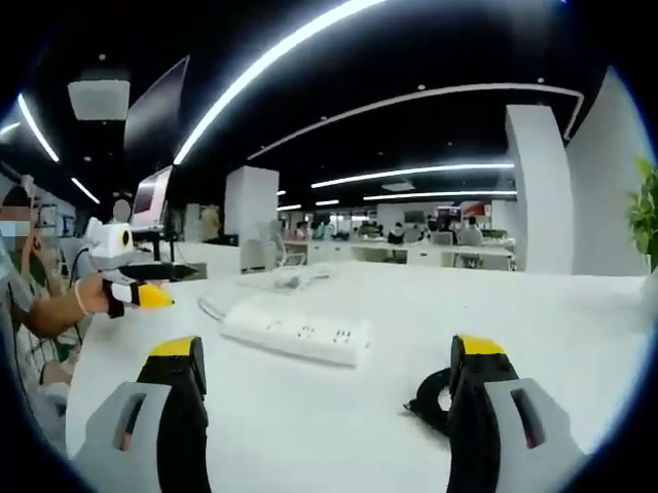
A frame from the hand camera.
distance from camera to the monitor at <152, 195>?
~68.6 centimetres
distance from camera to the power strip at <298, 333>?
~25.9 centimetres
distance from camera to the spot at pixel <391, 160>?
~440.6 centimetres
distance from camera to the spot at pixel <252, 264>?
~433.6 centimetres
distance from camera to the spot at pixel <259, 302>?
~45.7 centimetres
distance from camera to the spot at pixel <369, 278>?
~71.7 centimetres
